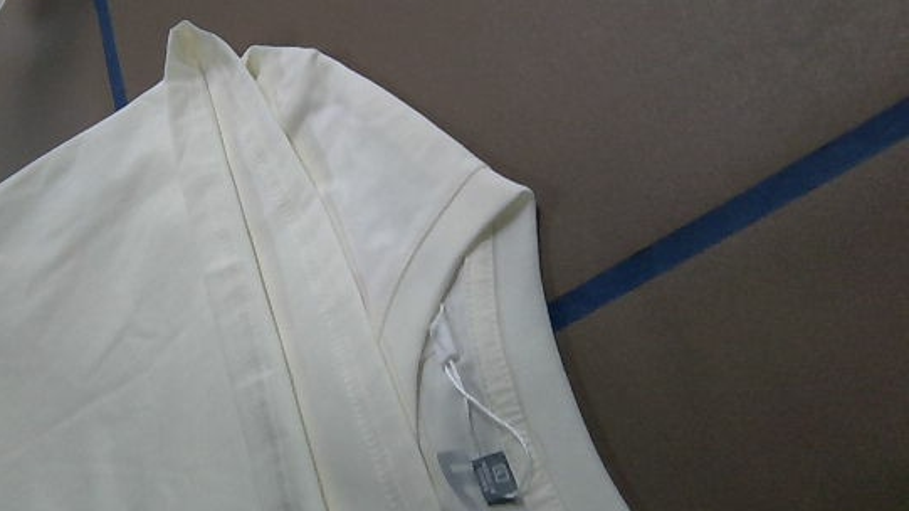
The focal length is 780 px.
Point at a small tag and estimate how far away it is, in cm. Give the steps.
Position in the image: (493, 469)
Endpoints: (487, 454), (504, 502)
Apparent size = √((504 - 487)² + (502 - 454)²) = 51 px
True size ≈ 1.6 cm
Distance from the camera = focal length · true size / apparent size = 780 · 1.6 / 51 = 24.5 cm
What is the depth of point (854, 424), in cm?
20.3
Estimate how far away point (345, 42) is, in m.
0.35
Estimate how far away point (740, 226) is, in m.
0.23
